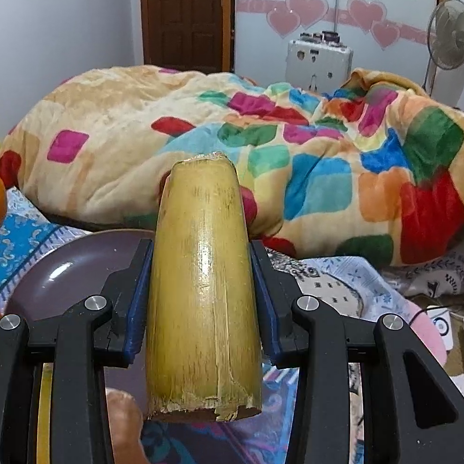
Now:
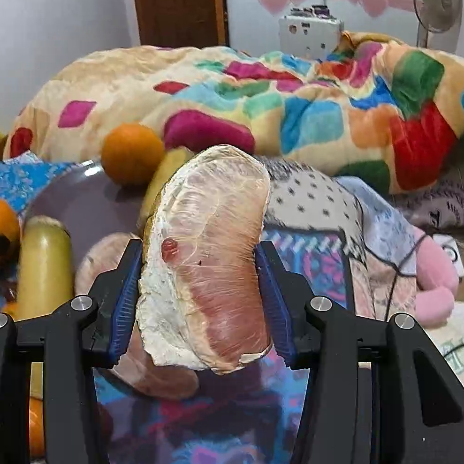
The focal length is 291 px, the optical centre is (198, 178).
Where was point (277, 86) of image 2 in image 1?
[284, 133]
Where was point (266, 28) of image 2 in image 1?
[273, 51]
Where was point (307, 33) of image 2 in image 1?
[315, 60]
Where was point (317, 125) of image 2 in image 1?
[325, 191]
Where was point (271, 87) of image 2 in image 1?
[278, 135]
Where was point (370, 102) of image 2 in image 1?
[381, 162]
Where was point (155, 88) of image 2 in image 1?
[153, 126]
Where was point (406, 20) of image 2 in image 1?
[417, 53]
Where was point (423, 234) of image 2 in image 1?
[418, 311]
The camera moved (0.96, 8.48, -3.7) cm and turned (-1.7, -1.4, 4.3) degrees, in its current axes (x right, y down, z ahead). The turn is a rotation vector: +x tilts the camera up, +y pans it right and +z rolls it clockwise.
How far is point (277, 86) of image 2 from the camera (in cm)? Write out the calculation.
Same point in image 1: (284, 133)
Lens distortion: too large to triangulate
Depth: about 63.1 cm
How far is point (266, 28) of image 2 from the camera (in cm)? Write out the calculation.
Same point in image 1: (273, 51)
Lens distortion: too large to triangulate
Depth: about 177.4 cm
